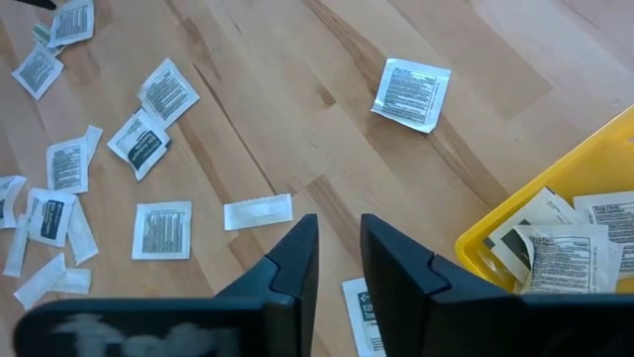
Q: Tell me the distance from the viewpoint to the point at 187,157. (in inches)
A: 12 in
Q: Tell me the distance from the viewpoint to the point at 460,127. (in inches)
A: 10 in
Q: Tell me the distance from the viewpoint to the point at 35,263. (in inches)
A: 12 in
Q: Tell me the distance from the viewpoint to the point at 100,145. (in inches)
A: 13 in
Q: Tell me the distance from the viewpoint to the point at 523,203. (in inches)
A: 8 in
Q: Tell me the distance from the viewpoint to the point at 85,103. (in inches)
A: 13 in
